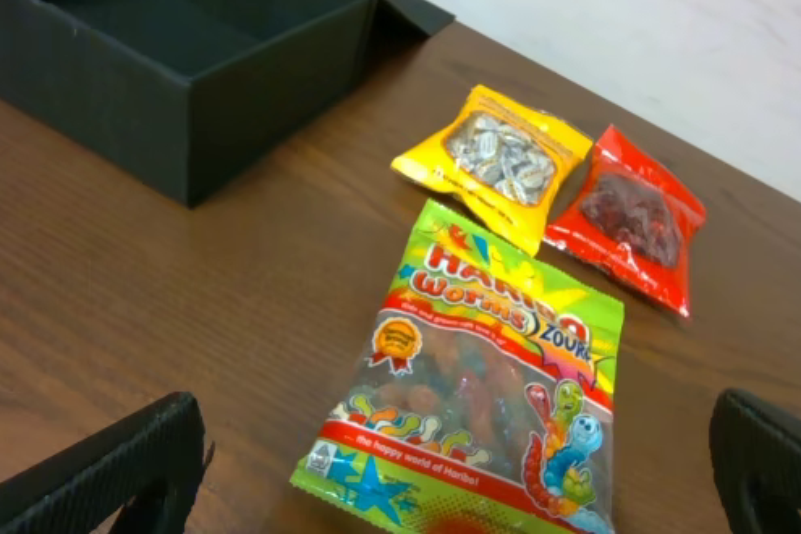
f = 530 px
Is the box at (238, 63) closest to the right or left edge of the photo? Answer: Left
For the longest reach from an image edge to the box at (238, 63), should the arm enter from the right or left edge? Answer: Right
